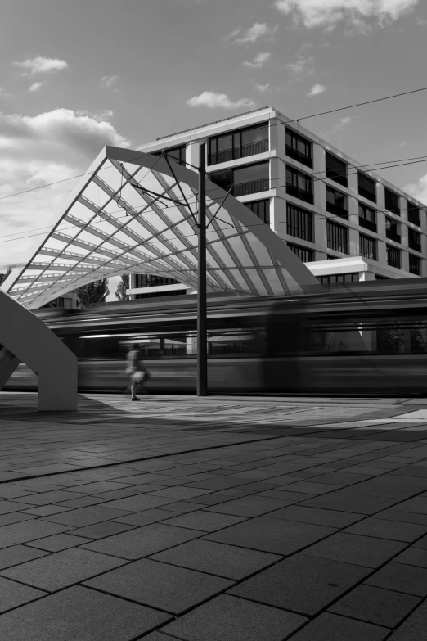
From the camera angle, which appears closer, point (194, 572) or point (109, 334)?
point (194, 572)

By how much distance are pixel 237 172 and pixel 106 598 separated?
44808 mm

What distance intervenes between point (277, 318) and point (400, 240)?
149 feet

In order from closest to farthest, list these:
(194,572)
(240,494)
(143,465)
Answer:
(194,572), (240,494), (143,465)

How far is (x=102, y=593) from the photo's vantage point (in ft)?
9.39

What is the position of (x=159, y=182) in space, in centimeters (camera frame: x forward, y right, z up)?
(2597, -221, 561)

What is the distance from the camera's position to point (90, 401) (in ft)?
56.3

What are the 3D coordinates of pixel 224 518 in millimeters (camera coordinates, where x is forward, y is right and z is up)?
(4215, 73, -1305)

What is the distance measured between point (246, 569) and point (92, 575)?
0.76 metres

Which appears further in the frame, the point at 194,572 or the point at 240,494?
the point at 240,494

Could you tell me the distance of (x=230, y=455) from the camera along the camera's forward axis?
7094mm

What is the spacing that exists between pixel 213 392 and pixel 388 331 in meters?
5.90

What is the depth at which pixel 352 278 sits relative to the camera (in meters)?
43.4

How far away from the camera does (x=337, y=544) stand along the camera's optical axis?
3.63m

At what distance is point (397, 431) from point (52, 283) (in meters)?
28.3

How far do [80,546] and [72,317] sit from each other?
20.5 meters

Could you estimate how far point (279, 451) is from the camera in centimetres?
739

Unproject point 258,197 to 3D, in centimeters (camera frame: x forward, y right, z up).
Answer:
(4384, 311, 841)

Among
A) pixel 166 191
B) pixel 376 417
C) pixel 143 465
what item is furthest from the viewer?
pixel 166 191

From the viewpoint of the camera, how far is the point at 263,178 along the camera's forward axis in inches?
1729

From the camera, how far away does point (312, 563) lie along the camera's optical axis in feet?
10.8

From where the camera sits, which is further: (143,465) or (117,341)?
(117,341)

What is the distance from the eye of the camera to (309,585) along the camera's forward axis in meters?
2.97
